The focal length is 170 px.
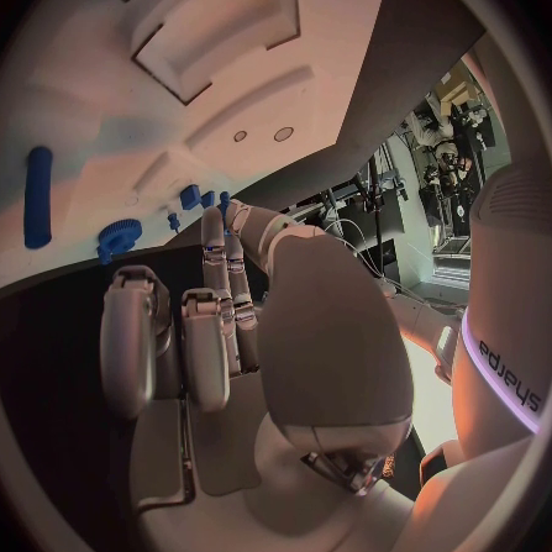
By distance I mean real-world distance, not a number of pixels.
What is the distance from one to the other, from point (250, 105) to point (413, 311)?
49.7cm

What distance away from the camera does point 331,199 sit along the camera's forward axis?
121.3 cm

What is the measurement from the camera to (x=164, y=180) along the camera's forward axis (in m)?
0.131

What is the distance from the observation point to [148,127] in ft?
0.242

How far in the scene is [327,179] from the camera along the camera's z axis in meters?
0.453

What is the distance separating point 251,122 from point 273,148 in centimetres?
6.4

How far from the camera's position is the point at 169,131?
88 mm

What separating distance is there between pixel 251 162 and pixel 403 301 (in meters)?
0.462

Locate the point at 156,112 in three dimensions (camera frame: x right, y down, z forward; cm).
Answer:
(-7.4, -8.2, 6.8)

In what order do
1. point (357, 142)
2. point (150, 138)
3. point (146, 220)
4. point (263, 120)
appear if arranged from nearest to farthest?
1. point (150, 138)
2. point (263, 120)
3. point (146, 220)
4. point (357, 142)

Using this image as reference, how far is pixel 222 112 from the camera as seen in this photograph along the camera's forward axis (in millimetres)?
97

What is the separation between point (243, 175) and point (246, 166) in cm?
2.6

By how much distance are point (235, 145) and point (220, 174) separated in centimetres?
4.8

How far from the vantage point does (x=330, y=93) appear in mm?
114

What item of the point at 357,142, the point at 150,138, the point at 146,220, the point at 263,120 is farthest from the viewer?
the point at 357,142

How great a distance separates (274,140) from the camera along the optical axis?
6.18 inches

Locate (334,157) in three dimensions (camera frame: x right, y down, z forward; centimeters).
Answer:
(12.2, -19.7, 30.3)

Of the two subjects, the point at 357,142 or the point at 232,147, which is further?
the point at 357,142

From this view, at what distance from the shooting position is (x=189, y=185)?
16.1 cm

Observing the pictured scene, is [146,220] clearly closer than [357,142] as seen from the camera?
Yes

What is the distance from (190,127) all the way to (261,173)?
0.144m

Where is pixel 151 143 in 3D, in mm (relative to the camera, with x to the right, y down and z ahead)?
(-91, -78, 87)

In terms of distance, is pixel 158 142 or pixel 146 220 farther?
pixel 146 220
